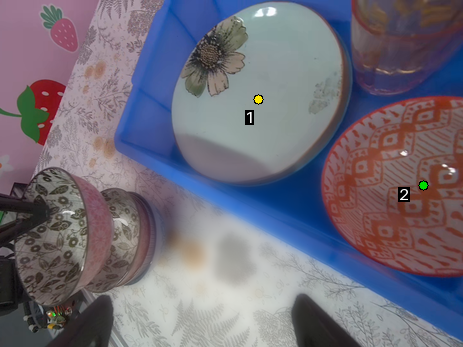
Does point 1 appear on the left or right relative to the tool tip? My answer: right.
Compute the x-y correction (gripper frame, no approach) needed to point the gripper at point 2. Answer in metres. Adjust 0.189 m right and 0.006 m up.
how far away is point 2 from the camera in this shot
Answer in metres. I'd say 0.182 m.
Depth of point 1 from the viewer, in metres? About 0.252 m from the camera.
